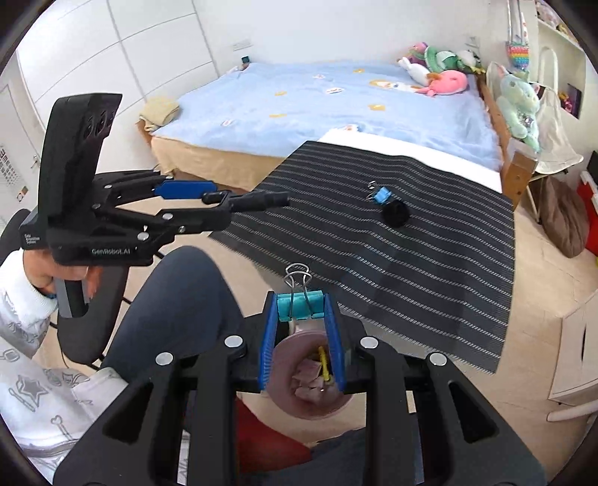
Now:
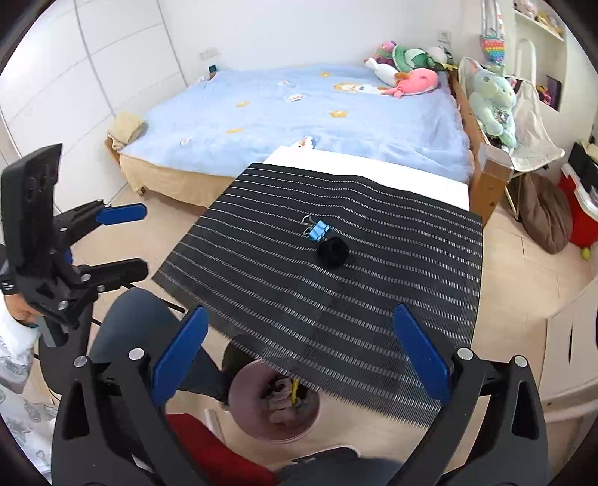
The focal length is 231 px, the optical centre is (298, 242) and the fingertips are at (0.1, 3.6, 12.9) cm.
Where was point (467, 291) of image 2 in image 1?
[505, 255]
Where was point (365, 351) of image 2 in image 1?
[430, 296]
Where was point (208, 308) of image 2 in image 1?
[278, 260]
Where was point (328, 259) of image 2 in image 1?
[392, 219]
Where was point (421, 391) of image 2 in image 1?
[479, 335]
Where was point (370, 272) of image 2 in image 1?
[428, 232]
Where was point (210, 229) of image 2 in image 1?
[275, 193]
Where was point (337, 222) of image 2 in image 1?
[396, 191]
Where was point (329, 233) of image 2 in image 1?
[391, 198]
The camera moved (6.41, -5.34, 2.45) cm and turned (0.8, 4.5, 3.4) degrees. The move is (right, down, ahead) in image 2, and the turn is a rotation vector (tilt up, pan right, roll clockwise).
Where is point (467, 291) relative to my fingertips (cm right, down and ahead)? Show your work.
In image 1: (505, 255)
Lens distortion: too large to triangulate
Estimated depth ≈ 21.4 cm
Right of the camera ≈ 19.8 cm
Down from the camera ≈ 5.7 cm
Offset = (right, down, depth) - fingertips = (19.8, 5.7, 21.4) - (0.1, 3.6, 12.9) = (19.7, 2.1, 8.5) cm
Would the fingertips close on that exact spot? no
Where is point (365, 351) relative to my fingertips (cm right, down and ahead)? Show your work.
In image 1: (430, 296)
Lens distortion: too large to triangulate
Estimated depth ≈ 20.3 cm
Right of the camera ≈ 6.6 cm
Down from the camera ≈ 10.8 cm
Offset = (right, down, depth) - fingertips = (6.6, 10.8, 20.3) - (0.1, 3.6, 12.9) = (6.5, 7.2, 7.4) cm
Would the fingertips close on that exact spot? no
